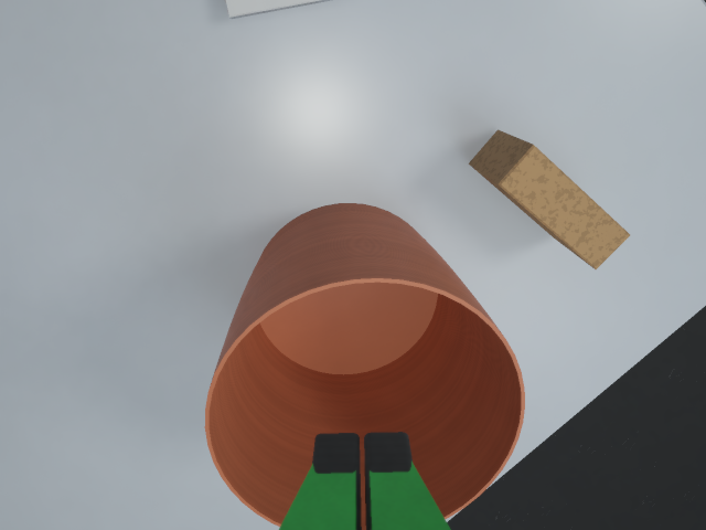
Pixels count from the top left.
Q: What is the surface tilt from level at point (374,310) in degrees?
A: about 0 deg
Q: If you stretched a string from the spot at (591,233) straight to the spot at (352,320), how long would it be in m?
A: about 0.123 metres
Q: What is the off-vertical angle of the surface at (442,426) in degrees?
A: about 2 deg
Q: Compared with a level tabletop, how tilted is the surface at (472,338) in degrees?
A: about 87 deg
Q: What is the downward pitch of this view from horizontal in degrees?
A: about 67 deg
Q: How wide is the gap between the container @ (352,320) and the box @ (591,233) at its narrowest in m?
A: about 0.037 metres
